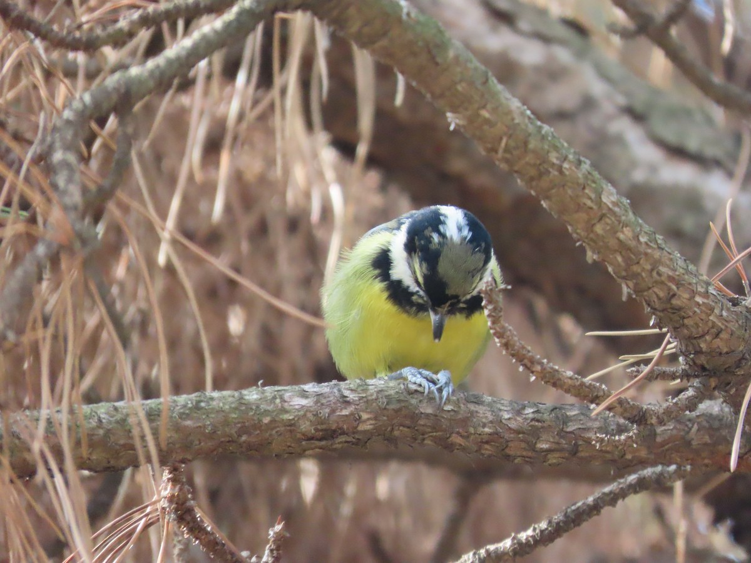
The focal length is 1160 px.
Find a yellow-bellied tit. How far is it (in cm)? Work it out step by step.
Location: (413, 300)
Opposite edges: (362, 376), (469, 211)
Span in the image = √((469 − 362)² + (376 − 211)²) = 197 px
True span ≈ 6.6 cm
Distance from the camera = focal length × true span / span in the image = 1160 × 6.6 / 197 = 38.9 cm
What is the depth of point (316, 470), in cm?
46.9
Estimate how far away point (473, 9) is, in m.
0.501
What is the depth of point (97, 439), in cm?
28.2
